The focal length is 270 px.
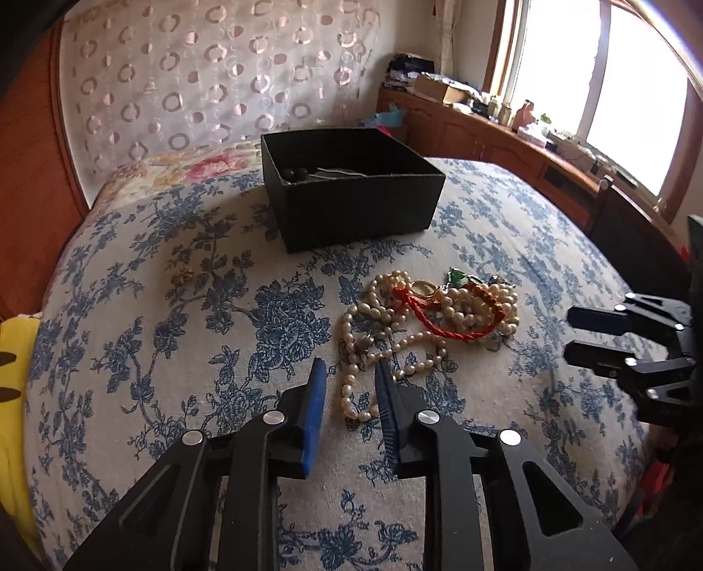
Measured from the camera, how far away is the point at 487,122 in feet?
3.791

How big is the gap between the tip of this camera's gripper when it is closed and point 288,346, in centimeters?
4.0

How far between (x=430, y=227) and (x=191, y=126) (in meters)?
2.020

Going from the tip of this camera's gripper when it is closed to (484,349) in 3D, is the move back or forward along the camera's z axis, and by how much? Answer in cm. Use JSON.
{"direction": "forward", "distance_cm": 2.7}

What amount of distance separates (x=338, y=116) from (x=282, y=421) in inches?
89.54

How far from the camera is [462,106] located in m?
1.288

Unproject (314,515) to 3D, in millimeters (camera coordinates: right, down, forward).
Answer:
(-16, 97, 91)

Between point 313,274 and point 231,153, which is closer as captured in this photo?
point 313,274

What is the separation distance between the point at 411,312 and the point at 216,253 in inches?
5.93

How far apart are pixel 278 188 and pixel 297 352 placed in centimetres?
11.1

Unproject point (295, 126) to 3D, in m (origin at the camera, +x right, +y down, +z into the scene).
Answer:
(-0.434, -1.334, 1.757)

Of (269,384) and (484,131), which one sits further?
(484,131)

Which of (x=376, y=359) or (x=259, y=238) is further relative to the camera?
(x=259, y=238)

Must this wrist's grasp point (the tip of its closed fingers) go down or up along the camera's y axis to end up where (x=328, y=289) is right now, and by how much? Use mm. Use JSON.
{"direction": "up", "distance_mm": 41}

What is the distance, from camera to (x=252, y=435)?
0.069 m

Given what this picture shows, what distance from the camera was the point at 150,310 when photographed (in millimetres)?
149

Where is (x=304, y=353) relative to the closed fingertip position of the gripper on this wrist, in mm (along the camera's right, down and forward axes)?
(-26, -5, 15)

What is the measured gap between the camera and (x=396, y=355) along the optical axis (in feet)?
0.493

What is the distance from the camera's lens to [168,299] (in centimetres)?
15.7

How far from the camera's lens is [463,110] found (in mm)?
1270

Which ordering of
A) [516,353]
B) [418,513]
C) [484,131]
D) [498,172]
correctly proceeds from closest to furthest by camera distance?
[418,513]
[516,353]
[498,172]
[484,131]

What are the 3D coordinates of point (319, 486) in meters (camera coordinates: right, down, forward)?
(-0.015, 0.085, 0.102)

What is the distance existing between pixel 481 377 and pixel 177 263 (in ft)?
0.755

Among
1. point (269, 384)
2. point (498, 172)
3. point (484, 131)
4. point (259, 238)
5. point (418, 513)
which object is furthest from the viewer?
point (484, 131)

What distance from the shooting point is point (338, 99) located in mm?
1678

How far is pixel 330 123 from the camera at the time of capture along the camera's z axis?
1.824 m

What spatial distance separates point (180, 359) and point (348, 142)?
25.7cm
